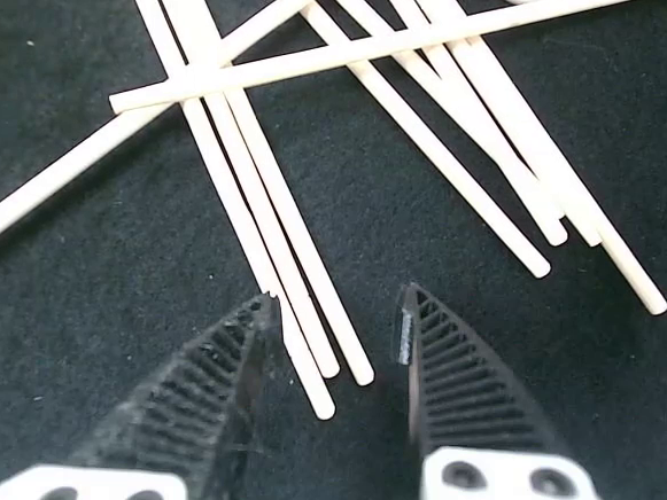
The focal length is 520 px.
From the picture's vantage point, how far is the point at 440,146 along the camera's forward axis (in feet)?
0.531

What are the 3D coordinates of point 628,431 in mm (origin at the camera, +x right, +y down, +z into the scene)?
(97, 60, 176)

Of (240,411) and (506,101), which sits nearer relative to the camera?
(240,411)

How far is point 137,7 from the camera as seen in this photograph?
0.501 feet

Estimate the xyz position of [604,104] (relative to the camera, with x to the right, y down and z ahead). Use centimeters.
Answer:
(8.9, -4.8, 17.3)

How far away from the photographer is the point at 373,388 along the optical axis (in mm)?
164

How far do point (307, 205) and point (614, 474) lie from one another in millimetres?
134

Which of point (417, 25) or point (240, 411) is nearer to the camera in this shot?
point (240, 411)

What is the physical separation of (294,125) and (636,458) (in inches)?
6.15

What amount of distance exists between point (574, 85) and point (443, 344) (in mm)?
110

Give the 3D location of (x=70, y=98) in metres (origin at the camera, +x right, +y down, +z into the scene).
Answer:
(-0.077, -0.045, 0.151)

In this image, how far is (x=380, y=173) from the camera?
0.536ft

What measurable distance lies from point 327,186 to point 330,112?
0.023 meters

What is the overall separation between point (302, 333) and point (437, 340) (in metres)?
0.055

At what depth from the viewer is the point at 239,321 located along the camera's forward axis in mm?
117

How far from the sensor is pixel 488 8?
0.545 ft

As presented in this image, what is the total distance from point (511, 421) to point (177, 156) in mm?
116

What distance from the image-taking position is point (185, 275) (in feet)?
0.512

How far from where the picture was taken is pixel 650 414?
17.7 cm

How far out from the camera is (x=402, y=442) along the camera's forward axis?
16.6 centimetres

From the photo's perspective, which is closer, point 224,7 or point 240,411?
point 240,411
